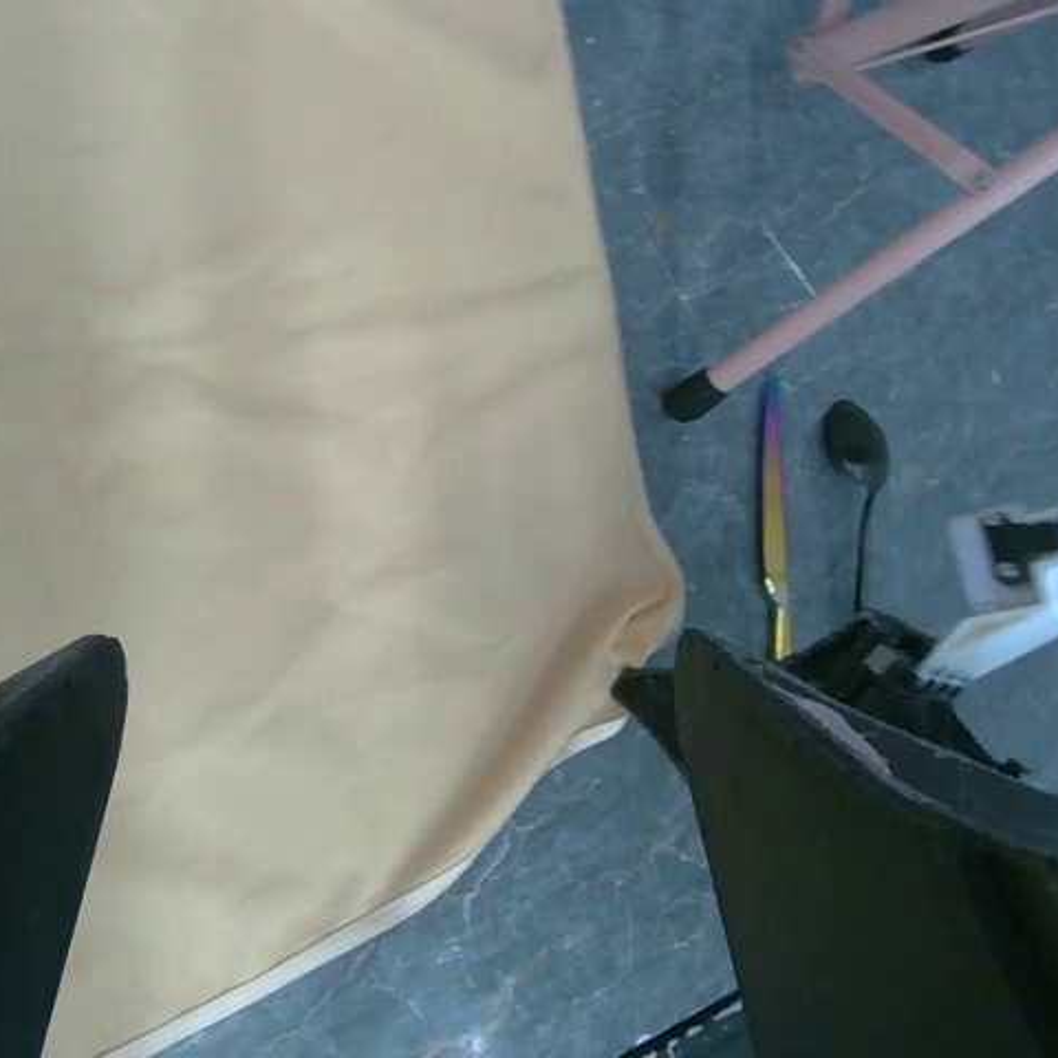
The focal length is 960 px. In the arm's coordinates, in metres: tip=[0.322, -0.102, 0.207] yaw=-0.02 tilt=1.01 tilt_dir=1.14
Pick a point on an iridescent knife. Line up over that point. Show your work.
Iridescent knife: at (772, 395)
Spot straight below the gripper: (78, 590)
Error right in the picture ≈ 0.360 m
Error up in the picture ≈ 0.091 m
Picture right, in the arm's axes = (cos(yaw), sin(yaw)) = (cos(-0.02), sin(-0.02)) = (1.000, -0.020)
Picture up, in the arm's axes = (-sin(yaw), cos(yaw)) = (0.020, 1.000)
Move = error right × picture right + error up × picture up = 0.360 × (1.000, -0.020) + 0.091 × (0.020, 1.000) = (0.362, 0.084) m
New position = tip + move = (0.322, -0.102) + (0.362, 0.084) = (0.684, -0.018) m
Length of the move = √(0.362² + 0.084²) = 0.372 m
Lined up before the move (within 0.02 m)? 0.372 ≥ 0.02, so no
